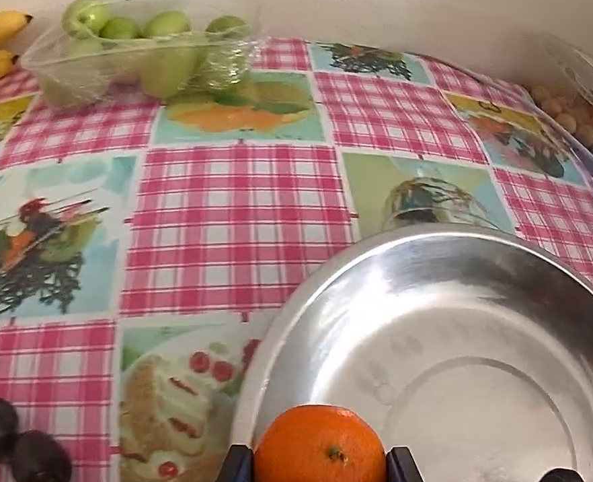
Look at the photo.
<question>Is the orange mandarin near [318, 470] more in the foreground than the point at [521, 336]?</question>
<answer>yes</answer>
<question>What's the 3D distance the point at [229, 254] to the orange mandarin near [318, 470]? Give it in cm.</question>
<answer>roughly 13.9cm</answer>
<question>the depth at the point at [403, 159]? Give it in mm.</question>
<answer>roughly 283mm</answer>
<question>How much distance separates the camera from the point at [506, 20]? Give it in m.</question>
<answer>roughly 0.388m</answer>
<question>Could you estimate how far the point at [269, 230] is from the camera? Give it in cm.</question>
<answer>roughly 22.7cm</answer>
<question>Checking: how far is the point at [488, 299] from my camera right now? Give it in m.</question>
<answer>roughly 0.208m</answer>
